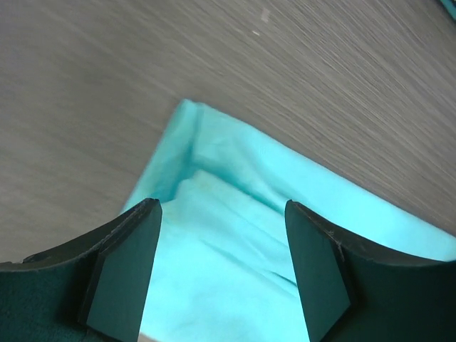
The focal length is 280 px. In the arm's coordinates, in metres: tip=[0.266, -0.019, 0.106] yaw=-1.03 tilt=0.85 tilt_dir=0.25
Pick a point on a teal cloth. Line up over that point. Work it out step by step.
Teal cloth: at (222, 178)
Going straight down, the gripper lands at: (189, 186)
Gap right in the picture ≈ 0.028 m
Gap up in the picture ≈ 0.006 m
Picture right, in the arm's axes = (cos(yaw), sin(yaw)) = (cos(-1.03), sin(-1.03)) = (0.515, -0.857)
Picture up, in the arm's axes = (-sin(yaw), cos(yaw)) = (0.857, 0.515)
Move = gap right · picture right + gap up · picture up = 0.028 · (0.515, -0.857) + 0.006 · (0.857, 0.515) = (0.020, -0.021) m
Goal = tip + move = (0.266, -0.019) + (0.020, -0.021) = (0.286, -0.040) m
Distance to move = √(0.020² + (-0.021)²) = 0.029 m
Already lined up (within 0.02 m)? 0.029 ≥ 0.02, so no
